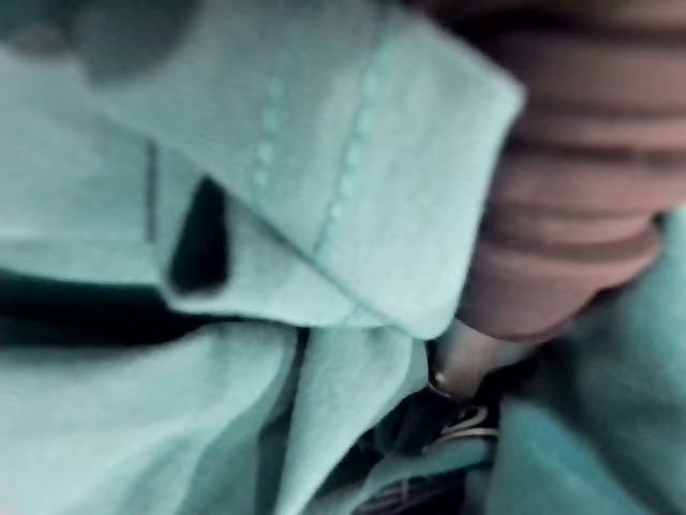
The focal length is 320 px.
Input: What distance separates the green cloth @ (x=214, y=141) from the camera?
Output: 1.7 in
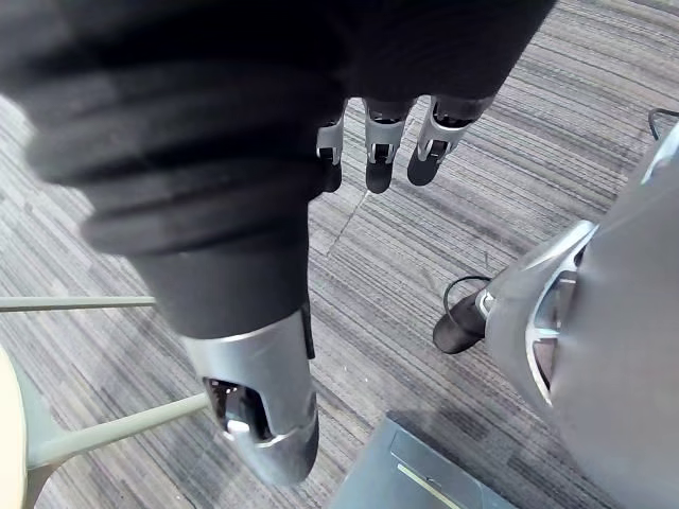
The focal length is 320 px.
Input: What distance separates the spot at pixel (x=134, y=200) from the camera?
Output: 1.8 in
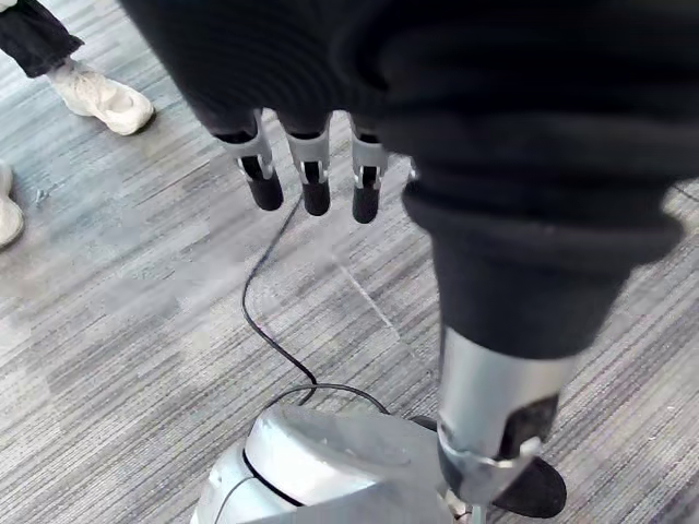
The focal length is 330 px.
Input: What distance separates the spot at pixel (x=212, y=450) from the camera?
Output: 17.7 in
